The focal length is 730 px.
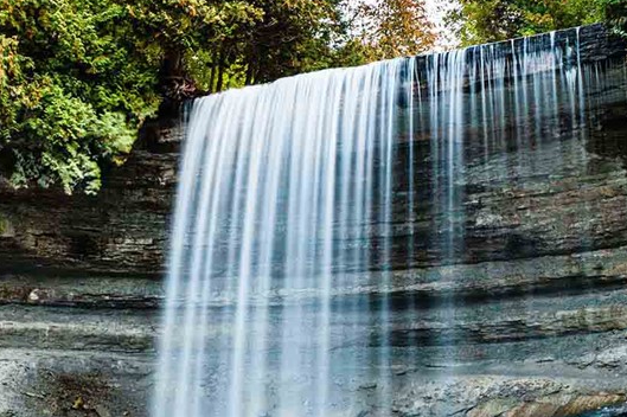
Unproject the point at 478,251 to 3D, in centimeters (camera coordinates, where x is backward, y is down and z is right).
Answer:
(-1500, 90, 342)

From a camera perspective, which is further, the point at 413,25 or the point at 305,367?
the point at 413,25

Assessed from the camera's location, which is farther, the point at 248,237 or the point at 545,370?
the point at 248,237

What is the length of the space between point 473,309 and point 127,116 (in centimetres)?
857

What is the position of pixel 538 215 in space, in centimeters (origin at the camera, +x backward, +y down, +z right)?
(-1447, 13, 451)

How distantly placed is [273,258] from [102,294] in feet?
12.9

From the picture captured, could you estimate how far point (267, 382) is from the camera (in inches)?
625

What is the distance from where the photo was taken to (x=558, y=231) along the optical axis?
14259 mm

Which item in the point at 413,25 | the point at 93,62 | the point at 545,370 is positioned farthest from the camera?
the point at 413,25

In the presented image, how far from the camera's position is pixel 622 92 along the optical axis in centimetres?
1382

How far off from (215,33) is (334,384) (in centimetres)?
906

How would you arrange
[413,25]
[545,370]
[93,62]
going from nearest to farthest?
[545,370] → [93,62] → [413,25]

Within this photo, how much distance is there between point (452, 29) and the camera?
3051cm

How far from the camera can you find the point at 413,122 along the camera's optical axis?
50.3 ft

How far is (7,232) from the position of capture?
15.6 meters

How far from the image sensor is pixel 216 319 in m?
16.4

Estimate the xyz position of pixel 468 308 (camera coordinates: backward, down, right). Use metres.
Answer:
(-15.03, 2.09, 3.25)

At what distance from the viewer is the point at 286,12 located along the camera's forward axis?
20155 mm

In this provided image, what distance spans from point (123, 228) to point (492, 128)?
8298 millimetres

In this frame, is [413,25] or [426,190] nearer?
[426,190]

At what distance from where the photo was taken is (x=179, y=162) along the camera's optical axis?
16.8 metres

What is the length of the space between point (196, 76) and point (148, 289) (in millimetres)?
8558

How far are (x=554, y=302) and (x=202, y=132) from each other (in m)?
8.59
